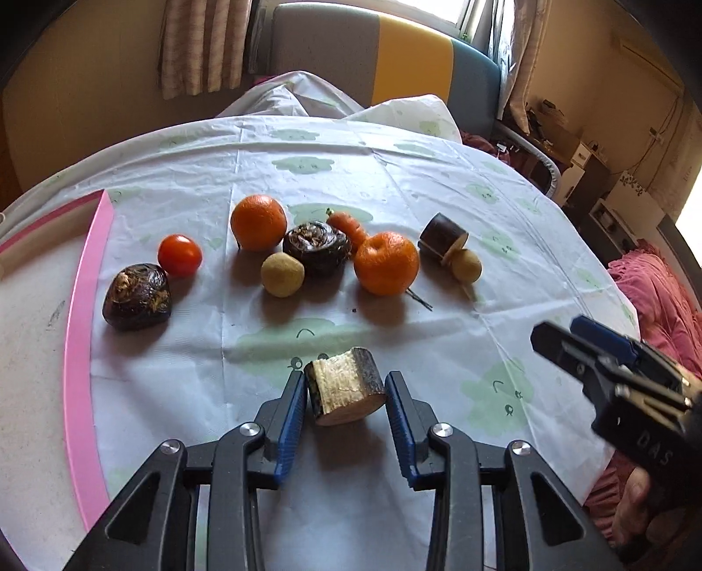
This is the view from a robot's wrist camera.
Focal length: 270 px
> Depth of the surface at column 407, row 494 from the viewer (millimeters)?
roughly 102 millimeters
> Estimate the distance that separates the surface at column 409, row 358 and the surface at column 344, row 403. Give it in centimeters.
roughly 5.9 centimeters
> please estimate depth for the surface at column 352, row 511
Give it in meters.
roughly 0.094 meters
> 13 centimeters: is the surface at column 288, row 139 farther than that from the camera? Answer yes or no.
yes
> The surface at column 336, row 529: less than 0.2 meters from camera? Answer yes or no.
yes
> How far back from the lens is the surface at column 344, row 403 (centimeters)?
roughly 10.2 centimeters
